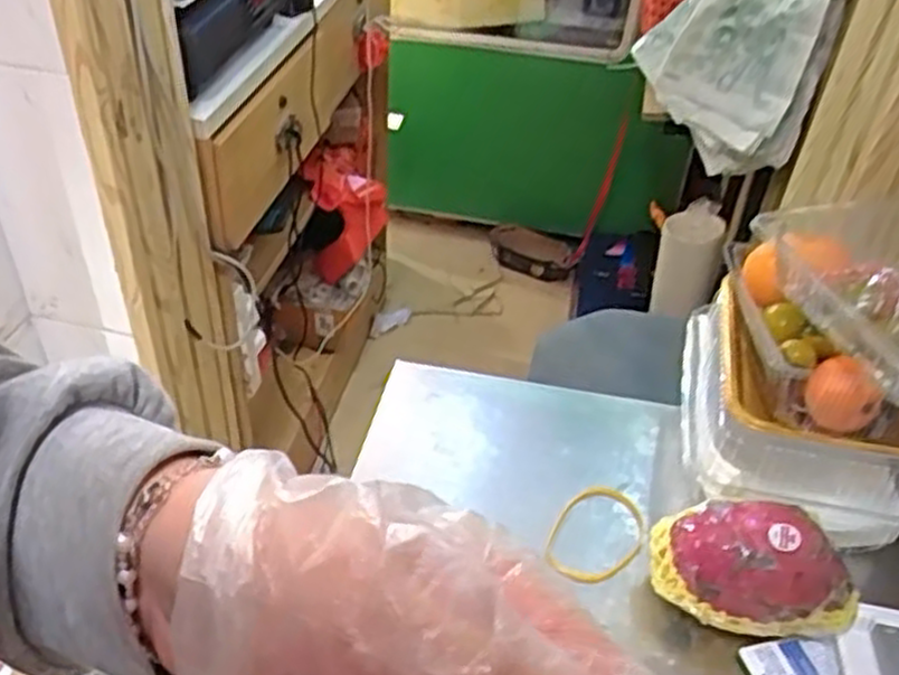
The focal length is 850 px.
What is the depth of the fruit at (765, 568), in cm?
56.0
